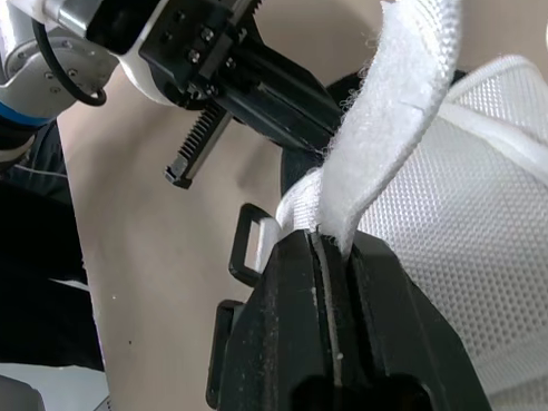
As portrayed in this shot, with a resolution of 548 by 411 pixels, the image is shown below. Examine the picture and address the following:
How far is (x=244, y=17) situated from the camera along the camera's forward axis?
0.587 feet

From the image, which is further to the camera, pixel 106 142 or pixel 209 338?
pixel 106 142

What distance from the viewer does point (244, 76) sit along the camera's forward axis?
0.17 metres

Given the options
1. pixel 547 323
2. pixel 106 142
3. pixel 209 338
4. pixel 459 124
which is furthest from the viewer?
pixel 106 142

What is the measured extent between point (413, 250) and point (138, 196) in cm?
21.4

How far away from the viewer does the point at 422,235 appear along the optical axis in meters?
0.12

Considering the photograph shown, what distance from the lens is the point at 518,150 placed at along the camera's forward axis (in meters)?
0.11

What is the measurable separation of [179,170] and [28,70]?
110 mm

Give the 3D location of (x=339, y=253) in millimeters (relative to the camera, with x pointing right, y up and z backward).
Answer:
(12, -9, -78)

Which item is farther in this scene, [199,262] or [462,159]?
[199,262]

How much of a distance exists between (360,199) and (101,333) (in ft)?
0.80

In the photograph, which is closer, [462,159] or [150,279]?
[462,159]

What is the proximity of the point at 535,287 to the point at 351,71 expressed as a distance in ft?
0.46

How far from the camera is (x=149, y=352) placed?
0.777 feet

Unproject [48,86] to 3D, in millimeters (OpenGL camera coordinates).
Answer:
(-129, 68, -251)

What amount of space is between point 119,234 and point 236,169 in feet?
0.34

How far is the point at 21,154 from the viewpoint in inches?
11.98

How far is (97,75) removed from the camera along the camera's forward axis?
26.0 cm

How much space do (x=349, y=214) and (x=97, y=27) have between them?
0.12 m

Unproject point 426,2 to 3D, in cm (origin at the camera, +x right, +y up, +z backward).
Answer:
(2.3, 3.1, -6.4)

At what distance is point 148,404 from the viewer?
0.23 m

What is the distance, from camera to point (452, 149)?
128 mm

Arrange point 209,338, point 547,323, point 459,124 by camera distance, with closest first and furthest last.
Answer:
point 547,323 → point 459,124 → point 209,338
